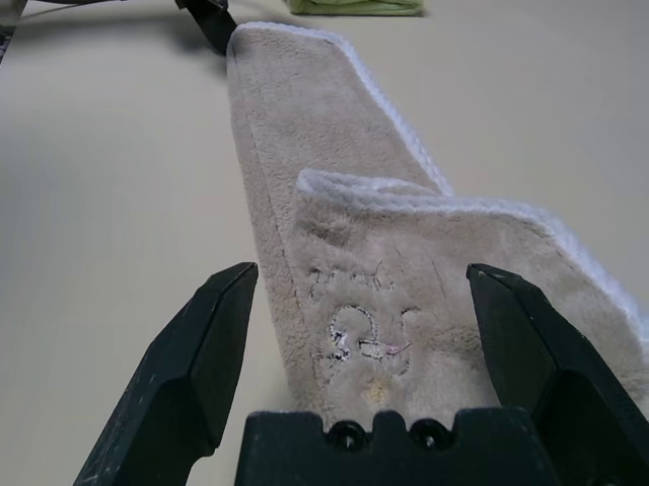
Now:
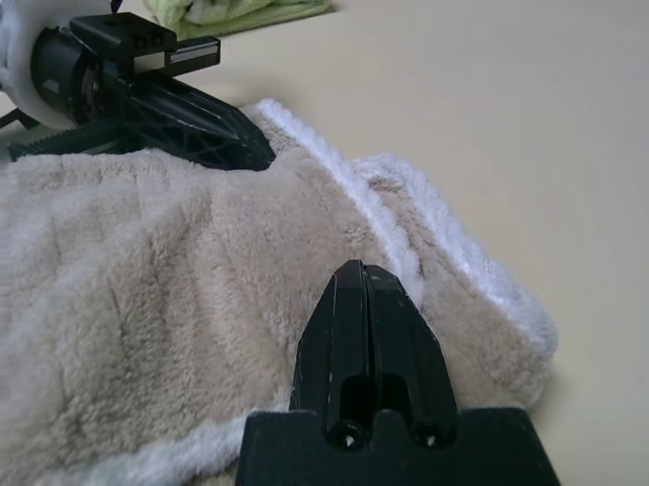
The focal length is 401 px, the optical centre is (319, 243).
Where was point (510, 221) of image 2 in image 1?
[494, 181]
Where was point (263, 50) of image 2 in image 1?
[357, 34]
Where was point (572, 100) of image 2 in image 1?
[571, 126]
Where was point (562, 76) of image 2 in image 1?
[573, 109]
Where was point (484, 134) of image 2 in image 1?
[499, 131]
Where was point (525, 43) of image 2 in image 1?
[558, 79]
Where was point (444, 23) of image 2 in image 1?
[502, 48]
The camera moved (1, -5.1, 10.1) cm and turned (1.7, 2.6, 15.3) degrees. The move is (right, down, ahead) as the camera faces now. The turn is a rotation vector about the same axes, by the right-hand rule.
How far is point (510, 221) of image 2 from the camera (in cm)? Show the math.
Match in image 1: (494, 181)
Lens distortion: small
Without the rotation = (494, 181) rotated by (-1.7, -2.6, -15.3) degrees = (452, 153)
Parallax in y = 153 − 221 = -68 px
Pixels from centre = 153 − 243 = -90 px
Depth = (focal length × move down − pixels from centre × move ahead) / parallax = (401 × (-5.1) − (-90) × 10.1) / (-68) = (-2045.1 − (-909)) / (-68) = -1136.1 / (-68) = 16.7 cm
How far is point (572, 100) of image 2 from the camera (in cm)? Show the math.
Match in image 1: (571, 126)
Lens distortion: small
Without the rotation = (571, 126) rotated by (-1.7, -2.6, -15.3) degrees = (508, 84)
Parallax in x = 508 − 572 = -64 px
Pixels from centre = 508 − 319 = 189 px
Depth = (focal length × move right − pixels from centre × move ahead) / parallax = (401 × 1 − 189 × 10.1) / (-64) = (401 − 1908.9) / (-64) = -1507.9 / (-64) = 23.6 cm
